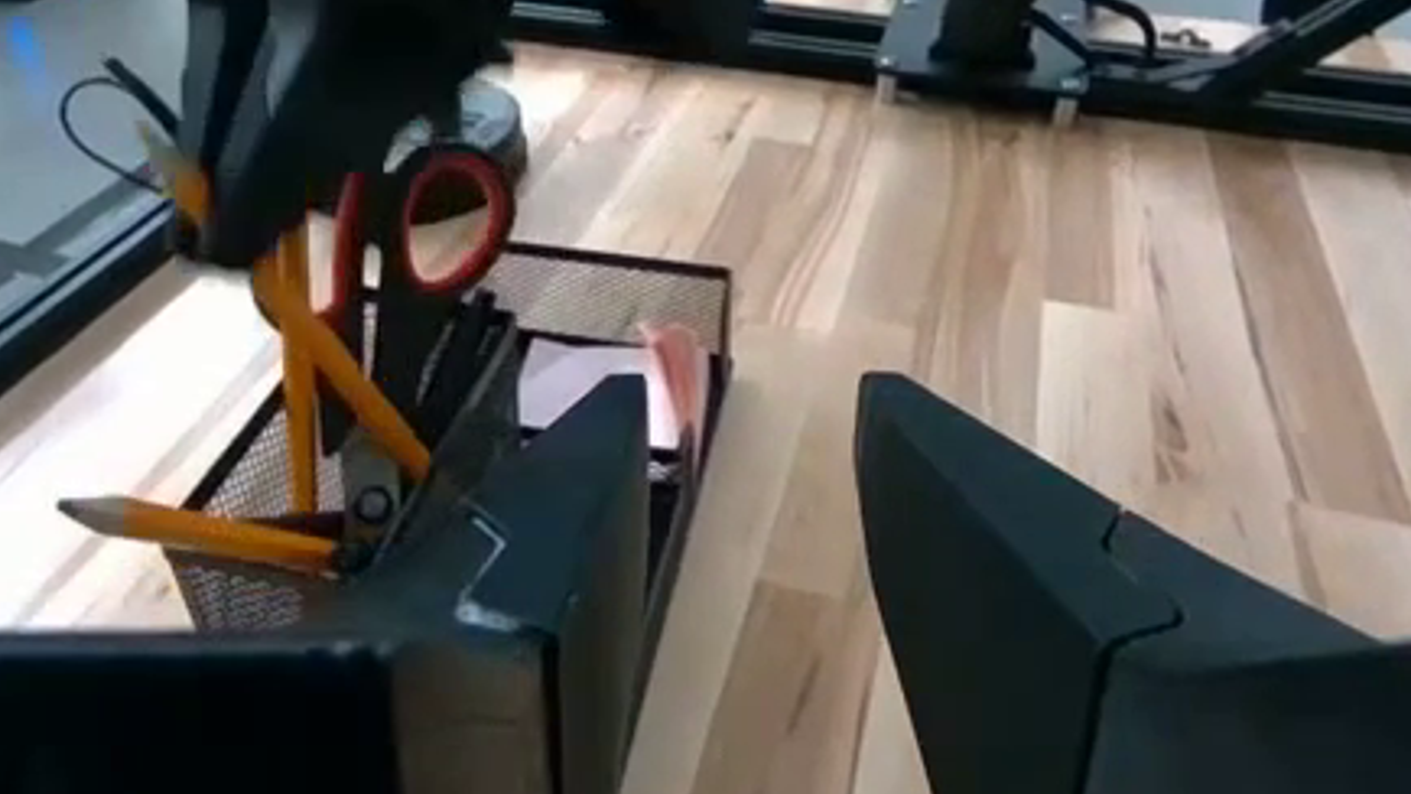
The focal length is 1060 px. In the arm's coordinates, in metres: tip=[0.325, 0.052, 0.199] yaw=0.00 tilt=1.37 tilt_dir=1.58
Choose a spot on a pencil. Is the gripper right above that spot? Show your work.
Pencil: pixel (297, 317)
Spot straight below the gripper: below the image
Gap right in the image ≈ -0.102 m
Gap up in the image ≈ 0.120 m
Image right, in the arm's axes = (cos(yaw), sin(yaw)) = (cos(0.00), sin(0.00)) = (1.000, 0.000)
Image up, in the arm's axes = (-sin(yaw), cos(yaw)) = (0.000, 1.000)
Move = gap right · image right + gap up · image up = -0.102 · (1.000, 0.000) + 0.120 · (0.000, 1.000) = (-0.102, 0.120) m
Goal = tip + move = (0.325, 0.052) + (-0.102, 0.120) = (0.223, 0.172) m
Length of the move = √((-0.102)² + 0.120²) = 0.157 m
Lined up (within 0.02 m)? 0.157 ≥ 0.02, so no
